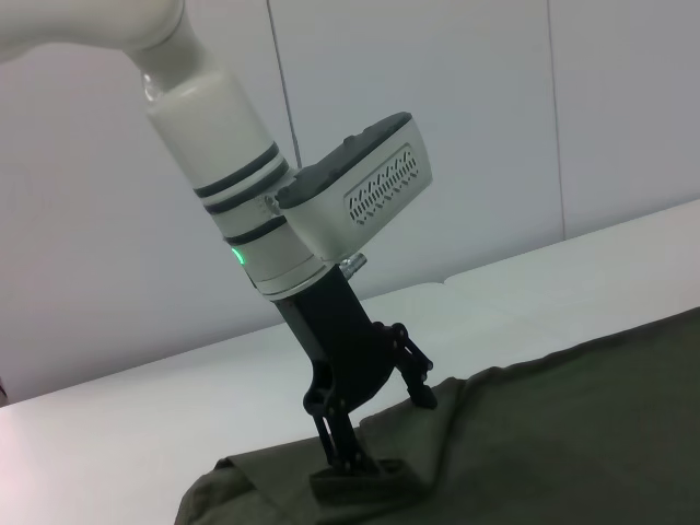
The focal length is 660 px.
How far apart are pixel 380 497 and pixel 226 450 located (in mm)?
172

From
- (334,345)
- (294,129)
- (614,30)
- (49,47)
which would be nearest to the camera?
(334,345)

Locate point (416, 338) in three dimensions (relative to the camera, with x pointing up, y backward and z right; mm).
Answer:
(-82, -737, 67)

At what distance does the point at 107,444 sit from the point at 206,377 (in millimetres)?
134

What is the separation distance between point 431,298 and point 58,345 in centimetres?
45.9

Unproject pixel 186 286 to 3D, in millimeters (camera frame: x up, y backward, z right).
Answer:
(-26, -834, -213)

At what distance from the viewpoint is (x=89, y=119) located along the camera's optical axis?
0.754m

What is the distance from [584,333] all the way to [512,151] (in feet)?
1.153

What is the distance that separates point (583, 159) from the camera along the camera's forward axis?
3.228 feet

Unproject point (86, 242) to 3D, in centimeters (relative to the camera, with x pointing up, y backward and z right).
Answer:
(2.7, -78.4, -31.6)

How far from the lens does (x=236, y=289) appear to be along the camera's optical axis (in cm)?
85.6

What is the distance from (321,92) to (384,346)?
0.458m

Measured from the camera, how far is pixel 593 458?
1.541 ft

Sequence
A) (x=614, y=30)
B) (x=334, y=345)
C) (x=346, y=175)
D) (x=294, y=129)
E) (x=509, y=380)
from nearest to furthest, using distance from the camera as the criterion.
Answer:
(x=346, y=175), (x=334, y=345), (x=509, y=380), (x=294, y=129), (x=614, y=30)

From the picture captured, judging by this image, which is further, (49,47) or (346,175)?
(49,47)

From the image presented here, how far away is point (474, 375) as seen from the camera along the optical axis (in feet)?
2.008

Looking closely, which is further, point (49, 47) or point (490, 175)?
point (490, 175)

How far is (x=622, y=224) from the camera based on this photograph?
3.332 ft

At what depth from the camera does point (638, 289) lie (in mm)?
765

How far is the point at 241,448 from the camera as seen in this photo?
573 millimetres

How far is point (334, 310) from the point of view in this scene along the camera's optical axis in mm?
445

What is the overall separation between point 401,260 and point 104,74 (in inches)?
17.31
